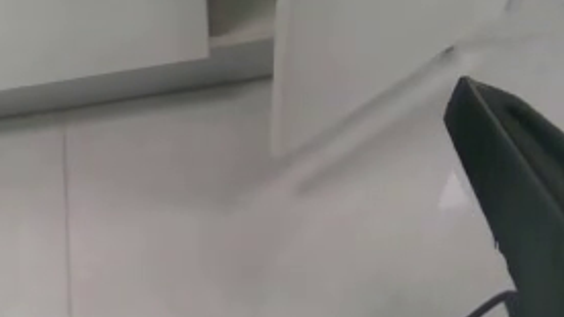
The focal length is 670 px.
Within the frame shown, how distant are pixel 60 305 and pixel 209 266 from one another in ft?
0.581

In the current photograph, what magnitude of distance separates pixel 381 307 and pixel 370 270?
4.5cm

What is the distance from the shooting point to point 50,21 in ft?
2.393

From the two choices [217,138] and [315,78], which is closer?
[315,78]

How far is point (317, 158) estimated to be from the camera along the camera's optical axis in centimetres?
88.9

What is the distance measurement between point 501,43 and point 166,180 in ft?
1.730

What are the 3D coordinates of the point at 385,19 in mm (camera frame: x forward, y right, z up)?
(738, 106, 147)

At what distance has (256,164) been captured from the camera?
2.880 feet

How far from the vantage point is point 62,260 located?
77.4cm

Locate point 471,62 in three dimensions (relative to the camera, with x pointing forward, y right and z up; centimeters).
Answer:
(100.5, 26.1, 13.6)

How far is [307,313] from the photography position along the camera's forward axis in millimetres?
763

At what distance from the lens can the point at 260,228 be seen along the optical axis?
32.36 inches

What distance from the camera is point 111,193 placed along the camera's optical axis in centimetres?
83.6

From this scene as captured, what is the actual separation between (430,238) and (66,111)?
0.501 meters

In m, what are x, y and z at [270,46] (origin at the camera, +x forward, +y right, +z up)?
(0.917, -0.017, 0.151)

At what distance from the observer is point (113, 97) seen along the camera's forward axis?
3.011ft

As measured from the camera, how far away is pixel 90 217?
0.812m

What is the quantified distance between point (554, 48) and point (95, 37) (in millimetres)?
654

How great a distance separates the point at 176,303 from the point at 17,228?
0.736 feet

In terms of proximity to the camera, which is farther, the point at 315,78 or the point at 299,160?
the point at 299,160
